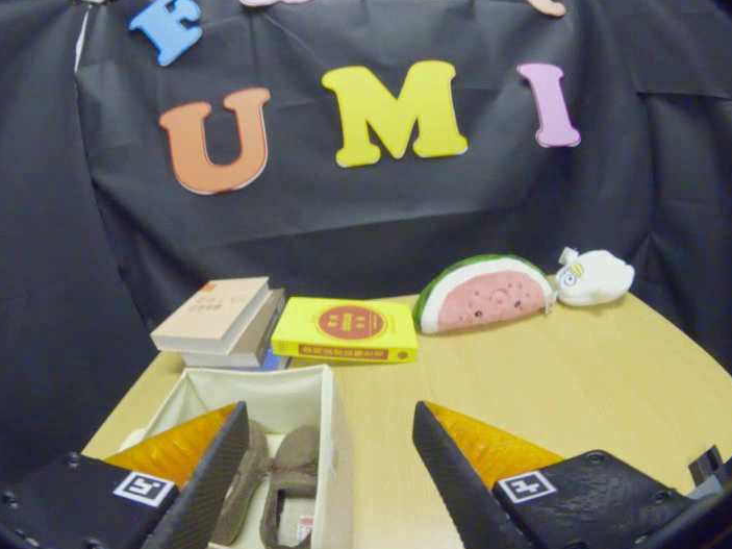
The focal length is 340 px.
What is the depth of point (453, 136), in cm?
82.4
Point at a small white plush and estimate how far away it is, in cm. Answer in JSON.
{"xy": [594, 276], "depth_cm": 59.1}
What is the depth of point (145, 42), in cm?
76.4
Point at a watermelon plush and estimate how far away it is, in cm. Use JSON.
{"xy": [485, 295], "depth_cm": 61.9}
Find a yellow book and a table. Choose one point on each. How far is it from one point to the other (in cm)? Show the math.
Yellow book: pixel (347, 330), depth ≈ 61.8 cm
Table: pixel (561, 382), depth ≈ 43.8 cm
Gap across the image ≈ 37.0 cm
Depth gap = 61.8 − 43.8 = 18.0 cm
Distance = √(gap across the image² + depth gap²) = √(37.0² + 18.0²) = 41.1 cm
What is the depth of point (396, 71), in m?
0.774
